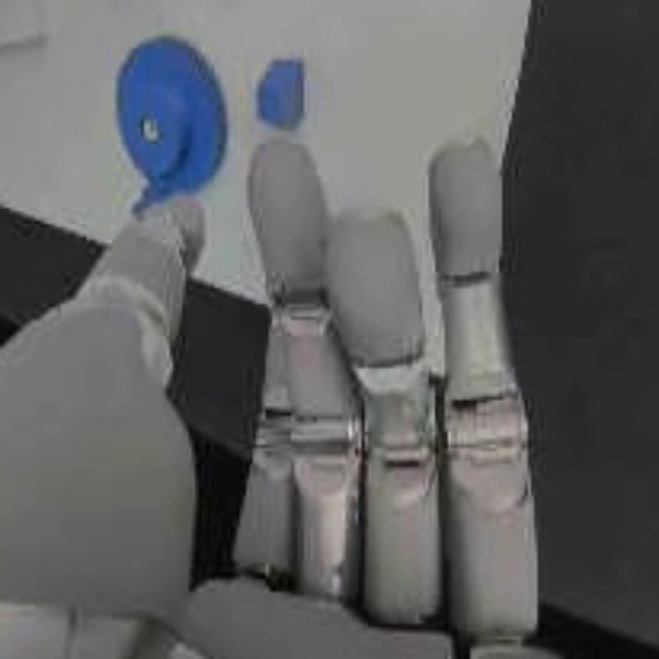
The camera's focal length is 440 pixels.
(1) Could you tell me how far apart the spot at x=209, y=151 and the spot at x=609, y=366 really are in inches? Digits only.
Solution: 7.8
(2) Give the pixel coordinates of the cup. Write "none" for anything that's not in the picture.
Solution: none
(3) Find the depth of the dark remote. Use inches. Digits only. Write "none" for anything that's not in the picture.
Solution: none
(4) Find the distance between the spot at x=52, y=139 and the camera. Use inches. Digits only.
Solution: 8.5
